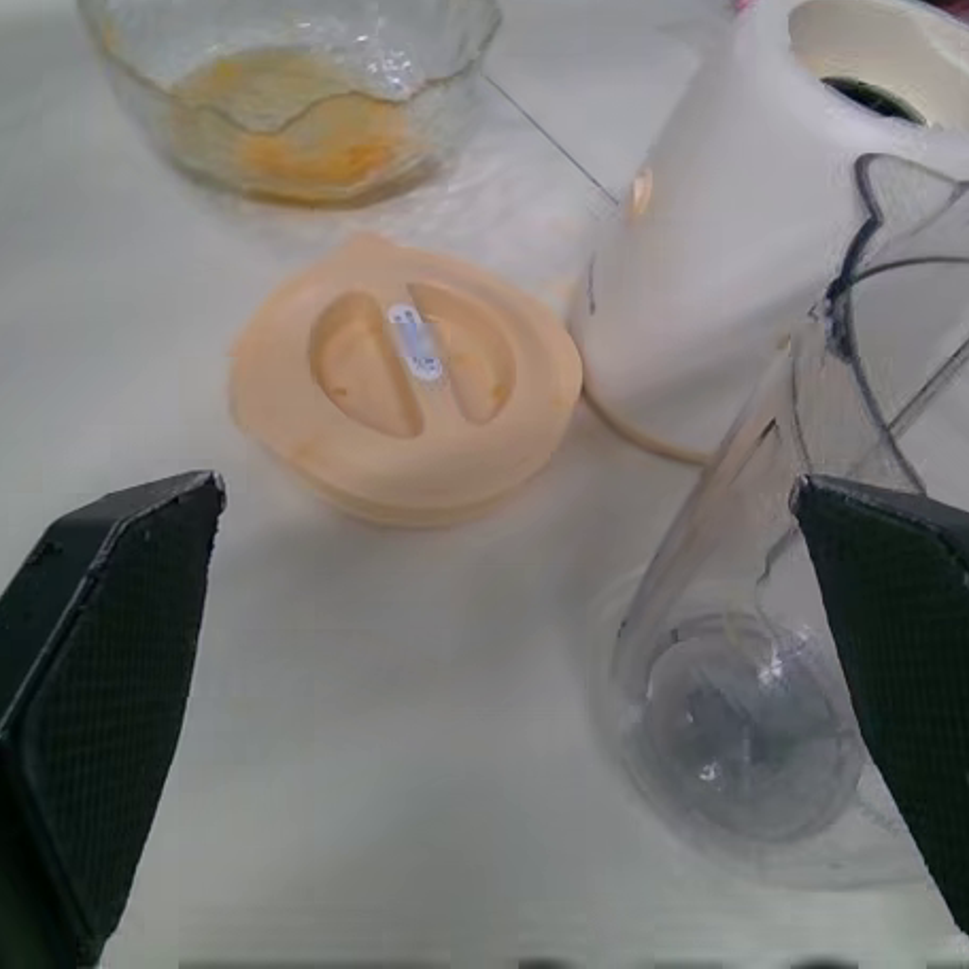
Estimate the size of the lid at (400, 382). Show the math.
True span ≈ 12.2 cm
Edges: (264, 306), (542, 462)
Span in pixels = √((542 - 264)² + (462 - 306)²) = 319 px
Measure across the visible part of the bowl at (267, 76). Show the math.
True span ≈ 15.6 cm
Edges: (111, 76), (477, 76)
Span in pixels = 477 - 111 = 366 px
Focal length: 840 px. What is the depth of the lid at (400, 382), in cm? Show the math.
Depth = focal length × true span / span in pixels = 840 × 12.2 / 319 = 32.1 cm
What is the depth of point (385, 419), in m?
0.313
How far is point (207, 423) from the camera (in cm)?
31.7
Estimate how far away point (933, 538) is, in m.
0.075
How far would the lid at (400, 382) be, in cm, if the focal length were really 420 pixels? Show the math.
Depth = focal length × true span / span in pixels = 420 × 12.2 / 319 = 16.1 cm
